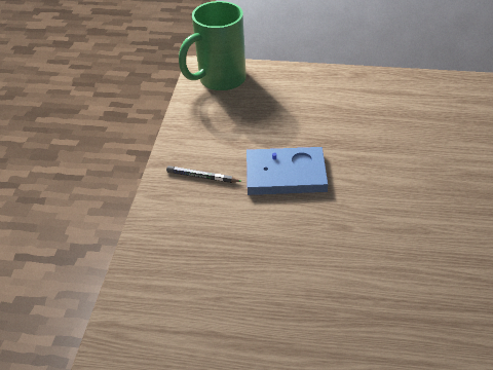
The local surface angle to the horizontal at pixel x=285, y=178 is 0 deg.
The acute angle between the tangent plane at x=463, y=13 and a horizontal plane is 90 deg.
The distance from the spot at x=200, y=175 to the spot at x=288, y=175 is 0.10 metres.
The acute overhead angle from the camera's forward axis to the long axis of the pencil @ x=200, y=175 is 72 deg.
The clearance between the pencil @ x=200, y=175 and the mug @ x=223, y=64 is 0.14 metres.
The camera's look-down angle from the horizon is 46 deg.
